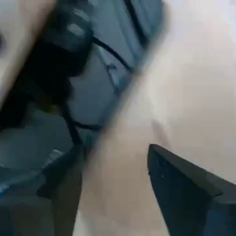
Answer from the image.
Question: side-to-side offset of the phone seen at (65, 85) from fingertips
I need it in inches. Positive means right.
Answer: -1.2

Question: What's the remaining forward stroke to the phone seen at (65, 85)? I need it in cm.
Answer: 4.0

